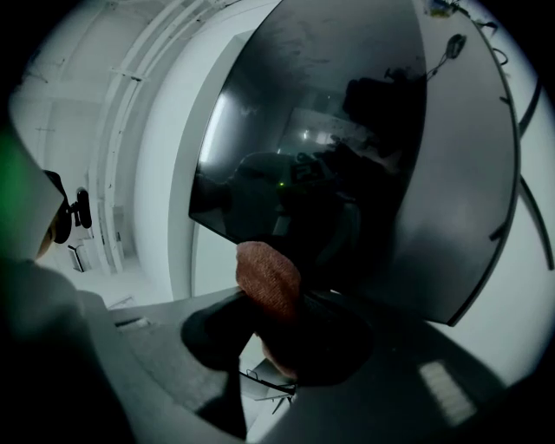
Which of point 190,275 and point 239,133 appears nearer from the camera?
point 239,133

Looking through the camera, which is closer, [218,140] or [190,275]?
[218,140]

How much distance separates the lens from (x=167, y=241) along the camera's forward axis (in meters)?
0.633

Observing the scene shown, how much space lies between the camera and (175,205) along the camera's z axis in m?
0.606

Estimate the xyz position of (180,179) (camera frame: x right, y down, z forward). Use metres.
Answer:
(-0.510, -0.217, 0.577)

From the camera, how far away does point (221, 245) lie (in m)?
0.669

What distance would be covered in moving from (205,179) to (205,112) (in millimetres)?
724

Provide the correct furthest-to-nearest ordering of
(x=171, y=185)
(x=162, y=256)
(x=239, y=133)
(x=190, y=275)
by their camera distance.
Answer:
(x=190, y=275), (x=162, y=256), (x=171, y=185), (x=239, y=133)

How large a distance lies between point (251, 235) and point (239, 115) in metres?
0.110

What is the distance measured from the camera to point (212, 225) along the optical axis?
0.121 meters

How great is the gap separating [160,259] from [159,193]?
48.1 cm

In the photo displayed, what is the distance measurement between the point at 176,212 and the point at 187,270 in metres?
0.473

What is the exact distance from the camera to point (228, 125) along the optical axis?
10.2 centimetres

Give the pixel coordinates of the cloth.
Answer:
(270, 282)

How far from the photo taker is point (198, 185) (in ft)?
0.383

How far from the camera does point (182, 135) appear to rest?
1.584 feet

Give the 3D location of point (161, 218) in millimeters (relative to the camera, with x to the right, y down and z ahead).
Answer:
(-701, -14, 635)

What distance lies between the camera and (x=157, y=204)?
0.648m
